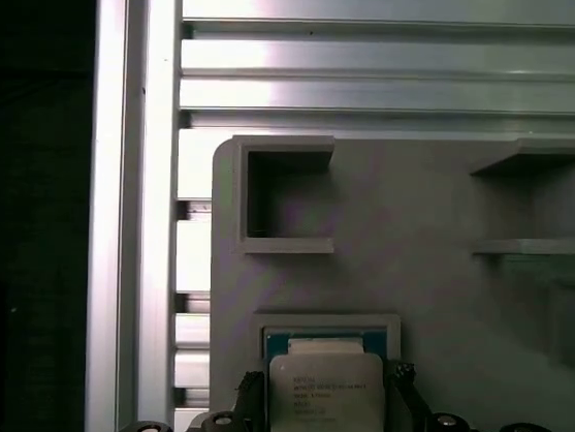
The vector from the cpu at (x=327, y=400) to pixel (x=293, y=146) has a length of 9.1 cm.
From the viewpoint of this photo, pixel (x=70, y=117) is 104.7 cm away.
The z-distance from the camera to the cpu at (x=327, y=400) is 14.6 cm.
Between pixel (x=541, y=421) and pixel (x=70, y=117), the distance is 114.7 cm.
Relative to the camera, pixel (x=354, y=176) is deeper than pixel (x=293, y=146) by 3.7 cm.
The distance between the lens and pixel (x=250, y=263) is 17.1 cm.
